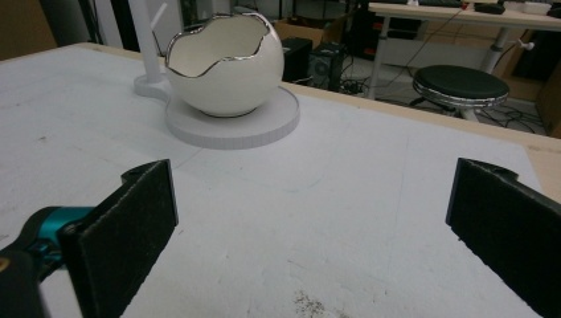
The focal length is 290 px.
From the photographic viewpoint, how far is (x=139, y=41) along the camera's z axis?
378 millimetres

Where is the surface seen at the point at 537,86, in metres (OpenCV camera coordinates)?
(1.754, -0.488, 1.945)

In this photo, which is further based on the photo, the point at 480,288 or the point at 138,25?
the point at 138,25

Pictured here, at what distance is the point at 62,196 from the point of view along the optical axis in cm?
24.1

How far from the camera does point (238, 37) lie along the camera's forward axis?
35.2 cm

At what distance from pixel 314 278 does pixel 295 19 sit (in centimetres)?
281.0

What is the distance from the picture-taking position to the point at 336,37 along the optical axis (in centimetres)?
255.7

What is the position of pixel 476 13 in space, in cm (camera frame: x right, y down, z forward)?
(75.8, -55.7, 109.9)

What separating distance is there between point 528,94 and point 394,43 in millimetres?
1155

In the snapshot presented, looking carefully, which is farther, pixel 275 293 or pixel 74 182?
pixel 74 182

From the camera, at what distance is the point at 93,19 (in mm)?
1174

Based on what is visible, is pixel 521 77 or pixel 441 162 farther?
pixel 521 77

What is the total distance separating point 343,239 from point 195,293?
10.9cm

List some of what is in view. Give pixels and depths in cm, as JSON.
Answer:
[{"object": "bowl", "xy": [225, 65], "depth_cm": 26.9}]

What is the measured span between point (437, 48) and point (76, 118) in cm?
176.2

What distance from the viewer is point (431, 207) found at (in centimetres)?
24.5

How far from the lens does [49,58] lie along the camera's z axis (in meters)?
0.519

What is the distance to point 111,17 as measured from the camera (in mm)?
1340
